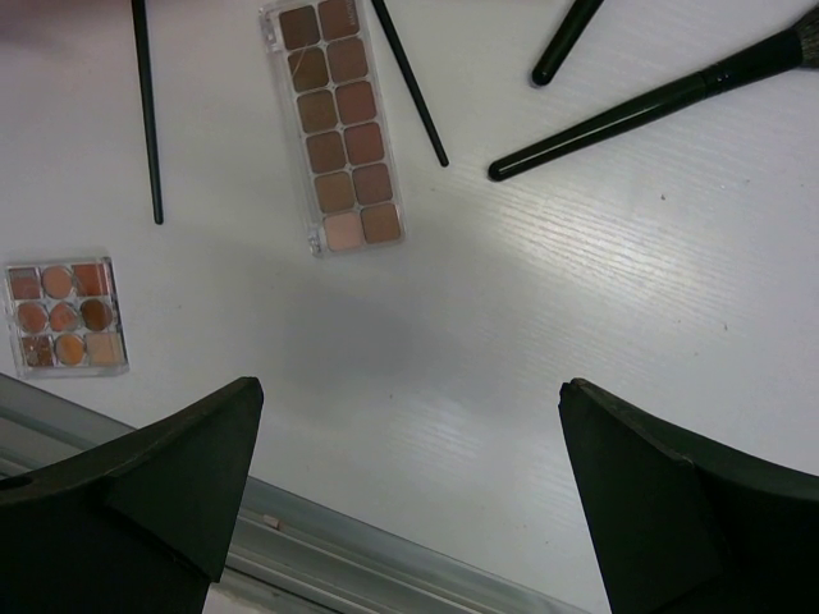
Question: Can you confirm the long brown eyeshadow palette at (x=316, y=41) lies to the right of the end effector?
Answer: no

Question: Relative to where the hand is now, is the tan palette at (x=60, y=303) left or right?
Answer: left

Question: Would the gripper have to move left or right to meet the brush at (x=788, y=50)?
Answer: right

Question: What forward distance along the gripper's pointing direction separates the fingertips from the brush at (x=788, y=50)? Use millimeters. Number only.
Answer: 160

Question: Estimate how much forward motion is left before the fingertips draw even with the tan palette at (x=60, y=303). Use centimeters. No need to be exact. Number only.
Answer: 12

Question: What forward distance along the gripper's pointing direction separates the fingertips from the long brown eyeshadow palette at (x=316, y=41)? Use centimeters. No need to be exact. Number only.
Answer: 19

